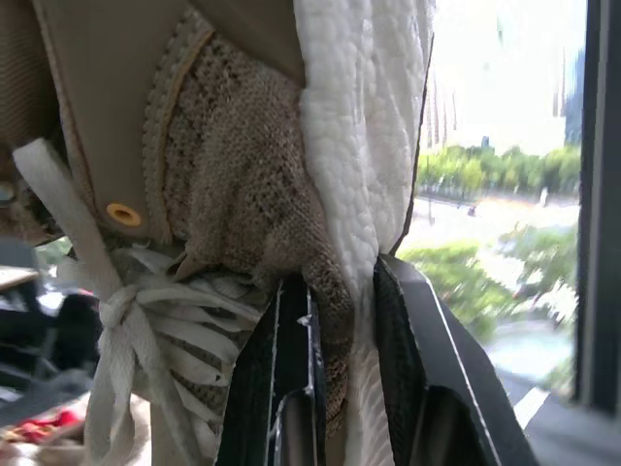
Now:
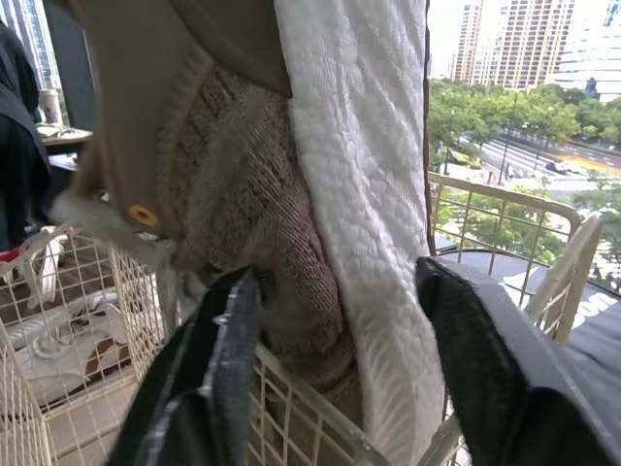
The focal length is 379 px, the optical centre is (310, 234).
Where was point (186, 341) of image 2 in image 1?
on the gripper
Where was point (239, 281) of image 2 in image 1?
on the gripper
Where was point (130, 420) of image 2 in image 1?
on the gripper
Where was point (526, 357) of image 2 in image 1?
on the gripper
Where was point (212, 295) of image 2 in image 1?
on the gripper
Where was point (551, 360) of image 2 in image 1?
on the gripper
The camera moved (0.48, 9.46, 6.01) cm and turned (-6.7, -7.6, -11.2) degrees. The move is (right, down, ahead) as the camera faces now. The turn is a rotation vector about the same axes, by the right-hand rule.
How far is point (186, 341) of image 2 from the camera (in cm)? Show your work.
In image 1: it moves with the camera, so can't triangulate
Estimated depth ≈ 7.1 cm
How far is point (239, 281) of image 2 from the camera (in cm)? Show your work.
In image 1: it moves with the camera, so can't triangulate
Estimated depth ≈ 8.4 cm
